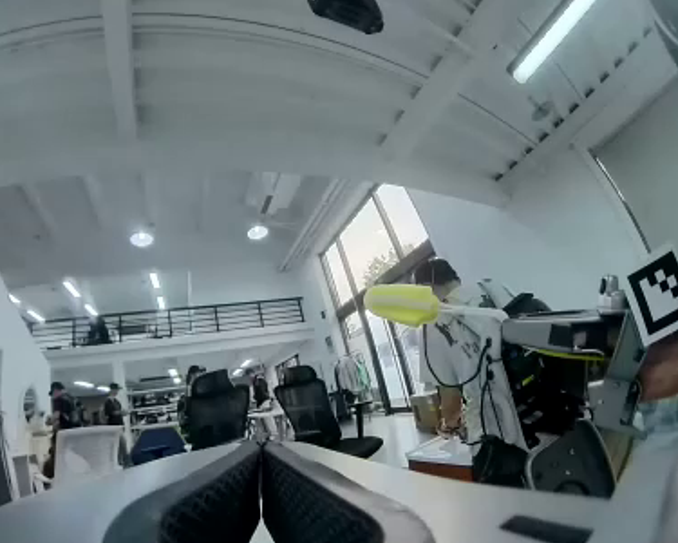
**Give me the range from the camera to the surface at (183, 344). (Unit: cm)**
550.3

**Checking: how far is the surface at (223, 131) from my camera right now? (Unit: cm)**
154.3

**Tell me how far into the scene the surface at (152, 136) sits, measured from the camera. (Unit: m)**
1.291

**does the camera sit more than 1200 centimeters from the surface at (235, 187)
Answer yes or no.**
no

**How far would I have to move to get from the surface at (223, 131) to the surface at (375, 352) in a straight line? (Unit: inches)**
209.5

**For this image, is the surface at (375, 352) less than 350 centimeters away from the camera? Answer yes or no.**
no

